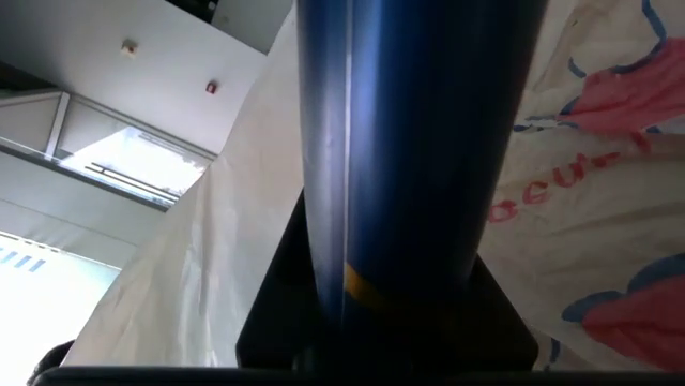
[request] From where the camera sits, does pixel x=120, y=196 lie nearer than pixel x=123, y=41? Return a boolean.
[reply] true
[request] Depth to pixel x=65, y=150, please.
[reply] about 350 cm
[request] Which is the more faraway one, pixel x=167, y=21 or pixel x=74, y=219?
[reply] pixel x=167, y=21
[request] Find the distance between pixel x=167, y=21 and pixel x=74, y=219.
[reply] about 209 cm
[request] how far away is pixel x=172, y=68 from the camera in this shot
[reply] about 357 cm
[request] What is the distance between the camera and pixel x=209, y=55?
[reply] about 355 cm
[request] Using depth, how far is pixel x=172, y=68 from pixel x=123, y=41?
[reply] about 50 cm
